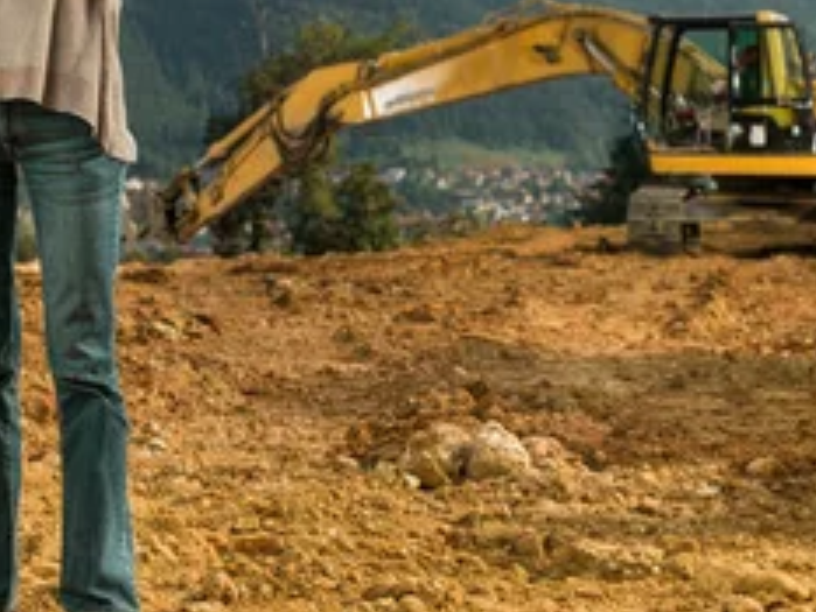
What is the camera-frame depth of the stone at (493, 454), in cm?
575.4
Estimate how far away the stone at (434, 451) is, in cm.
582.0
